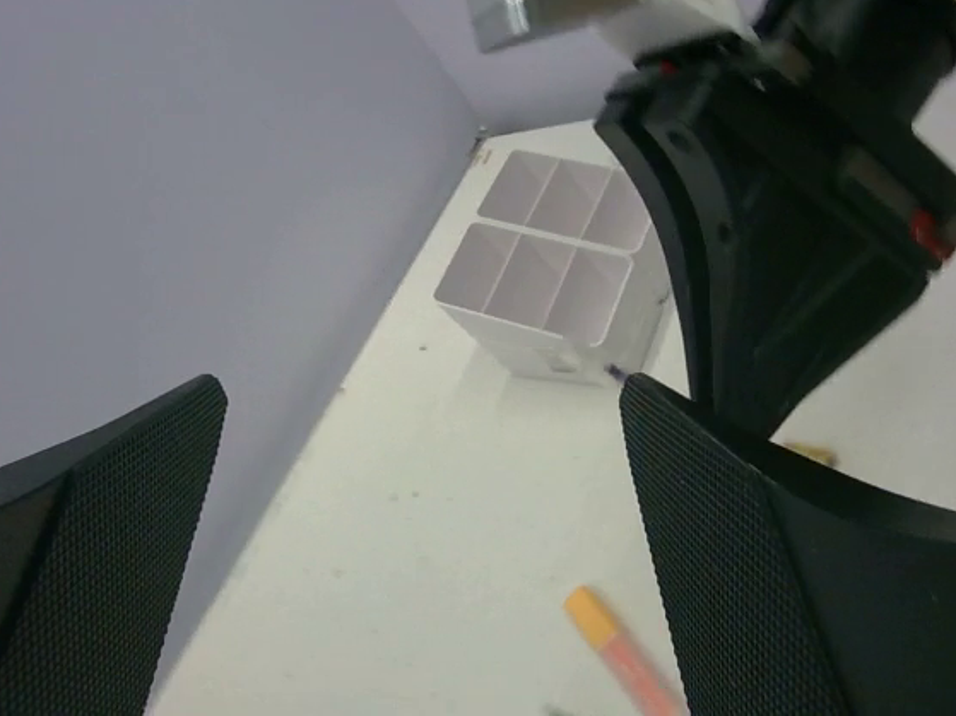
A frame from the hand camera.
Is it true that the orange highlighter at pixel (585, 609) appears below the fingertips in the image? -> yes
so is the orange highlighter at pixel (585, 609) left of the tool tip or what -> no
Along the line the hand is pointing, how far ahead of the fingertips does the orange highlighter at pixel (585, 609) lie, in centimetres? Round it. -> about 8 cm
